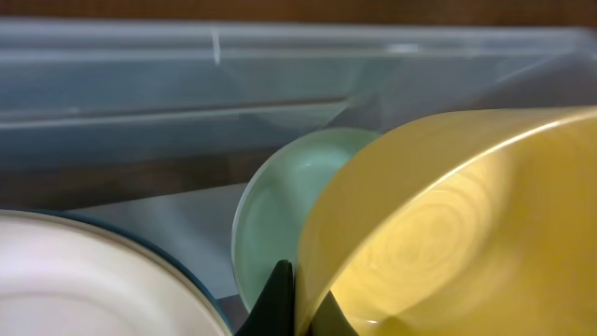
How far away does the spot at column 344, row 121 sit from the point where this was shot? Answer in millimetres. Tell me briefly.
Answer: Close to 234mm.
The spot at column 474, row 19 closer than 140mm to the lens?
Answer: no
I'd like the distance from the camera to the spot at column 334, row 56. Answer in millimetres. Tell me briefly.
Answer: Close to 234mm.
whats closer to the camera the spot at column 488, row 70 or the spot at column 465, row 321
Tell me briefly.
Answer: Should be the spot at column 465, row 321.
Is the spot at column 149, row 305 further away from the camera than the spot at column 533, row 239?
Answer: yes
